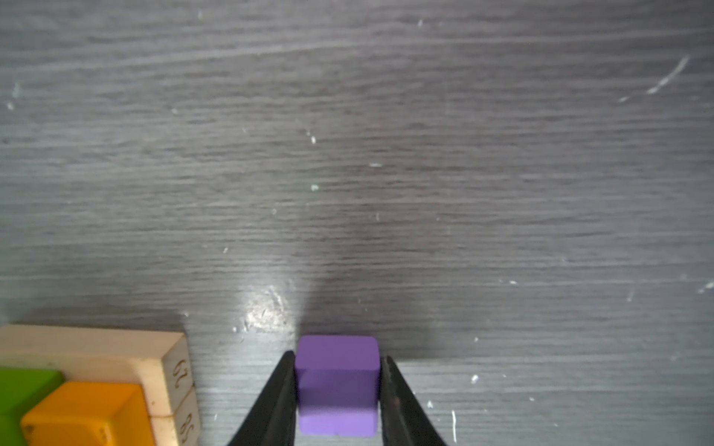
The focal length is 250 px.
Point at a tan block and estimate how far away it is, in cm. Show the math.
Position in the image: (177, 429)
Edges: (150, 423), (199, 416)
Size in the image = sqrt((199 - 150)^2 + (423 - 416)^2) = 49 px
Physical size: about 1.9 cm
Distance from the camera = focal length * physical size / size in the image = 250 * 1.9 / 49 = 9.7 cm
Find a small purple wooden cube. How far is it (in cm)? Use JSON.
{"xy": [335, 361], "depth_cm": 8.6}
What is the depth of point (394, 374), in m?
0.08
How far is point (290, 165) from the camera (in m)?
0.08
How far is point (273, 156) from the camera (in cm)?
8.3
